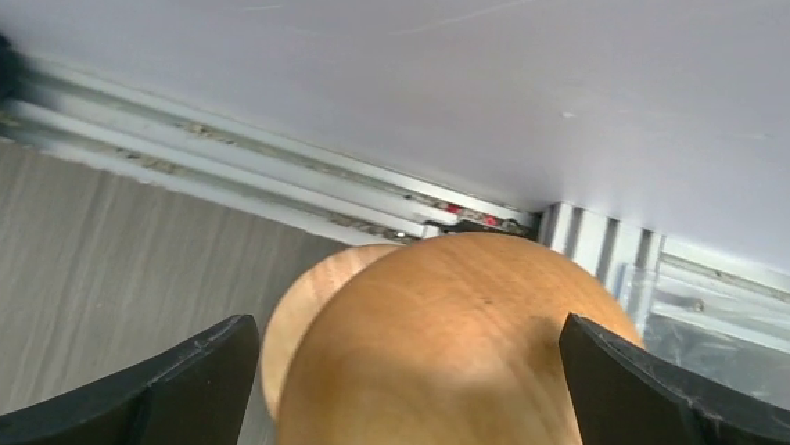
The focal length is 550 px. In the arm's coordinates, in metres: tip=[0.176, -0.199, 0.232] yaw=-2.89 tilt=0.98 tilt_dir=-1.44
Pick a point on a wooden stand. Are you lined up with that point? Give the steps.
Wooden stand: at (451, 411)
Going straight down, the gripper lands at: (407, 329)
Error right in the picture ≈ 0.011 m
Error up in the picture ≈ -0.021 m
Picture right, in the arm's axes = (cos(yaw), sin(yaw)) = (cos(-2.89), sin(-2.89)) = (-0.969, -0.249)
Picture up, in the arm's axes = (-sin(yaw), cos(yaw)) = (0.249, -0.969)
Move = error right × picture right + error up × picture up = 0.011 × (-0.969, -0.249) + (-0.021) × (0.249, -0.969) = (-0.016, 0.018) m
Target = tip + move = (0.176, -0.199) + (-0.016, 0.018) = (0.160, -0.181) m
Distance to move = √((-0.016)² + 0.018²) = 0.024 m
Lined up (within 0.02 m)? 0.024 ≥ 0.02, so no
